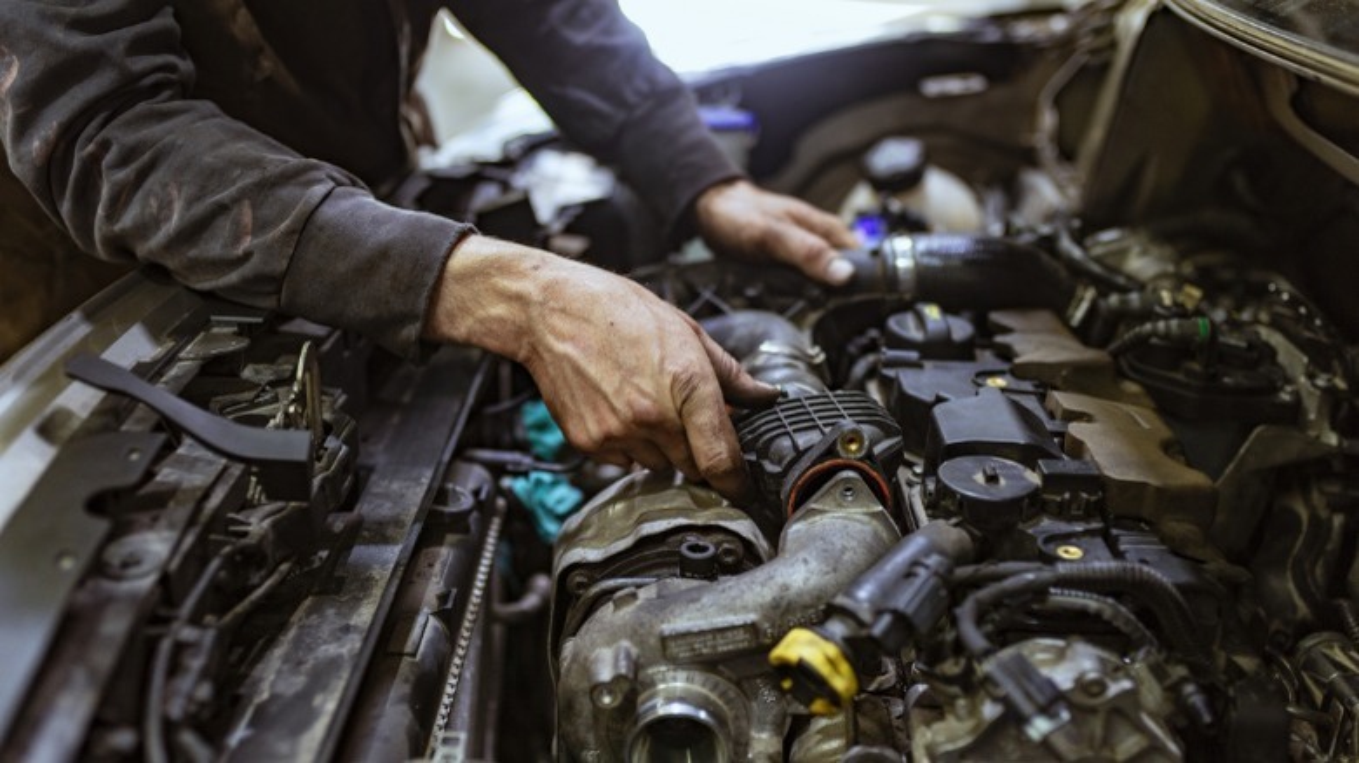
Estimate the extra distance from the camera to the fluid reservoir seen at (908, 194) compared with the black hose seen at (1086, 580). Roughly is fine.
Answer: 82 cm
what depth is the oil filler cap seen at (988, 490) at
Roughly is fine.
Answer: 80 cm
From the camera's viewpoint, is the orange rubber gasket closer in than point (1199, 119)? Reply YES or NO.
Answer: YES
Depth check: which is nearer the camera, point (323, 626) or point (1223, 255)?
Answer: Point (323, 626)
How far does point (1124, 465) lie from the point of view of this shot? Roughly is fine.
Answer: 87 cm
